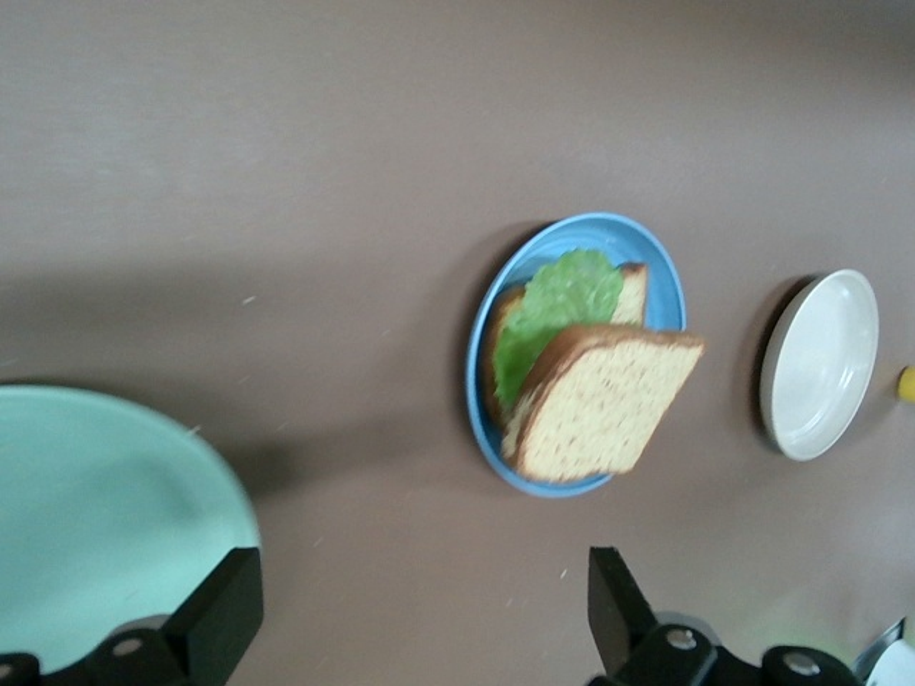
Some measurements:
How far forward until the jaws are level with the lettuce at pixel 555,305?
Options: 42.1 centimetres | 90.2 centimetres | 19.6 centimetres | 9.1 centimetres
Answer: 19.6 centimetres
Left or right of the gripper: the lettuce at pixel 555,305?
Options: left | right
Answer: right
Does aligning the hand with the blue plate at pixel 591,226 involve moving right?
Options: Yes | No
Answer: Yes
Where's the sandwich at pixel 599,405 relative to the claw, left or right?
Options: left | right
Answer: right
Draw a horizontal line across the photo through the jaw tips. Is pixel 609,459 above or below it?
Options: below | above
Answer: above
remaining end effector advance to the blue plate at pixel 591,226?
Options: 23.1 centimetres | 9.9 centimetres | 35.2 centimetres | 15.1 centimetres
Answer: 23.1 centimetres
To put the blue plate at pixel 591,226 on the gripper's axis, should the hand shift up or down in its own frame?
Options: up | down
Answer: up
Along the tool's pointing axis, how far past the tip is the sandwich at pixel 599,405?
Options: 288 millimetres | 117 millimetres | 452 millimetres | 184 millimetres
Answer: 184 millimetres
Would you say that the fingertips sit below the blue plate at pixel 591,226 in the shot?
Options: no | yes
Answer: yes
